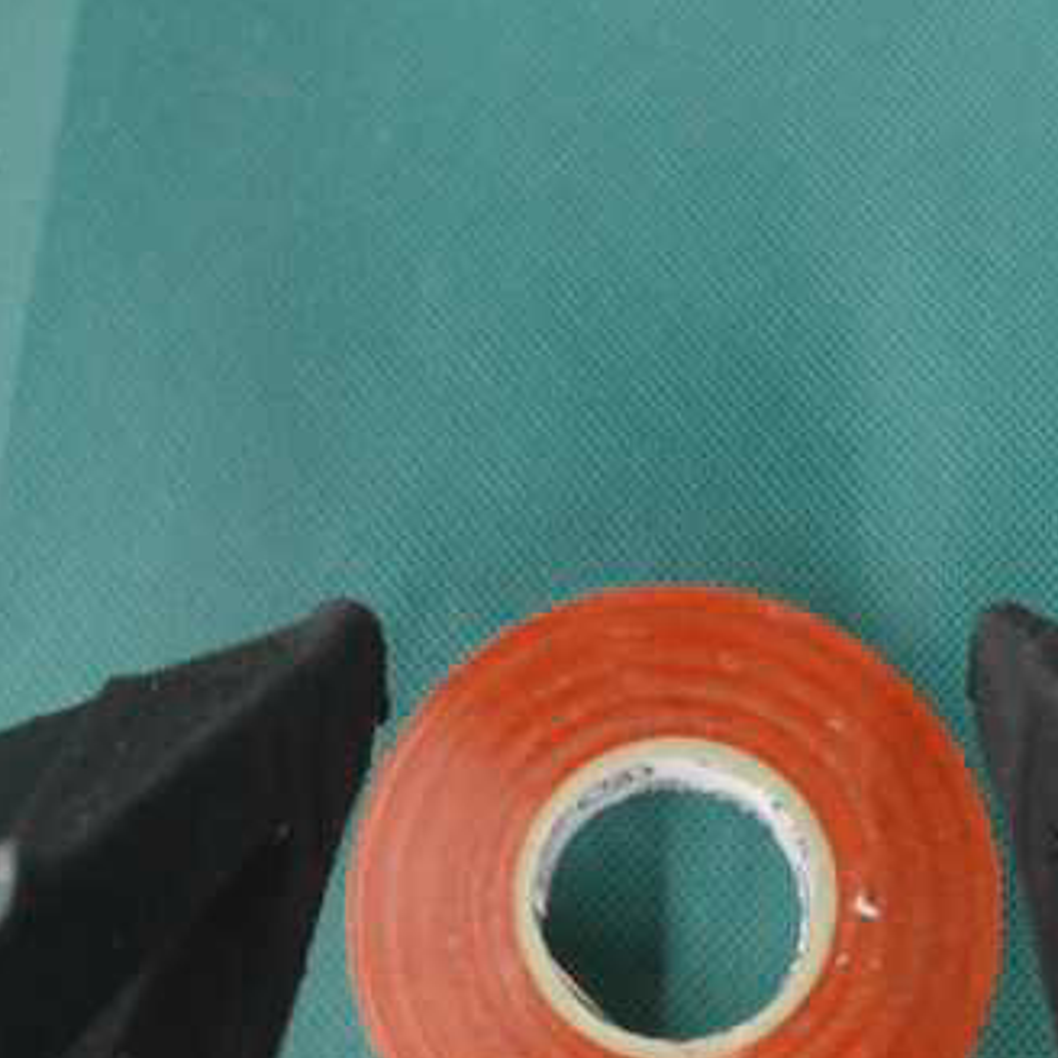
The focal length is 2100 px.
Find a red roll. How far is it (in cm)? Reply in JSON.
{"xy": [740, 698], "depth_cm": 24.5}
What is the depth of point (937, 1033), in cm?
23.4
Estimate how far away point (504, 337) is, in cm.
27.6
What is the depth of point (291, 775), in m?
0.133
